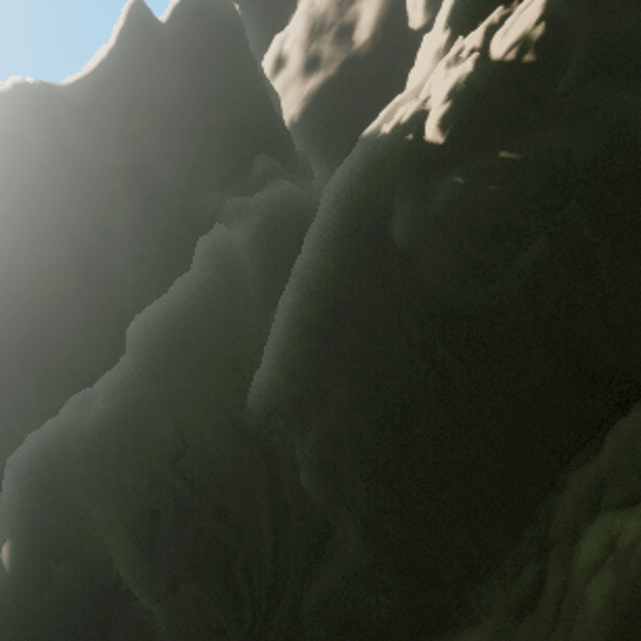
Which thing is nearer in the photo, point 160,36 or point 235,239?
point 235,239

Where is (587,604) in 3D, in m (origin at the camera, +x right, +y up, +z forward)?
(4.99, -5.49, 13.59)

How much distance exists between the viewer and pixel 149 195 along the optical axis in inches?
1686

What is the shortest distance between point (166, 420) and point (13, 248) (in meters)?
22.5

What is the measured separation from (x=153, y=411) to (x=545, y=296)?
12.3 meters

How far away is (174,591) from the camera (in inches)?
785

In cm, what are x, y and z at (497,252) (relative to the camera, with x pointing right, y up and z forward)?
(409, 157, 1758)

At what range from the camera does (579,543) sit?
15.1 meters

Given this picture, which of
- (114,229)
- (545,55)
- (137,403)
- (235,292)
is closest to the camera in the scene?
(545,55)

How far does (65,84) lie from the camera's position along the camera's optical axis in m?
44.7

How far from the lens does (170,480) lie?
20730 millimetres

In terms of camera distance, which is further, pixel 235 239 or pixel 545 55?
pixel 235 239

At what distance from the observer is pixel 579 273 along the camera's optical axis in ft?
58.3

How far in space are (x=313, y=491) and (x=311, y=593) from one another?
3.95 meters

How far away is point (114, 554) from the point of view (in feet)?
64.4

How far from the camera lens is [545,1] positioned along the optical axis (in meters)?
17.8

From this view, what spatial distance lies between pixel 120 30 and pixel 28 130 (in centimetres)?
1007

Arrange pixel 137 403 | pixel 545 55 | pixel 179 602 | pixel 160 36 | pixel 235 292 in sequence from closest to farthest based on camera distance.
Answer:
1. pixel 545 55
2. pixel 179 602
3. pixel 137 403
4. pixel 235 292
5. pixel 160 36

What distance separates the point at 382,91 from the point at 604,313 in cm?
6960

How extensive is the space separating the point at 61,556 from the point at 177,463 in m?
4.98

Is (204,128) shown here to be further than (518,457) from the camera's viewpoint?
Yes

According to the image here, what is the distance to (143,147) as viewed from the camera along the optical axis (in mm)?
45013

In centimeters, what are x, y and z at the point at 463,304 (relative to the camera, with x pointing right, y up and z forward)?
(365, 35, 1912)
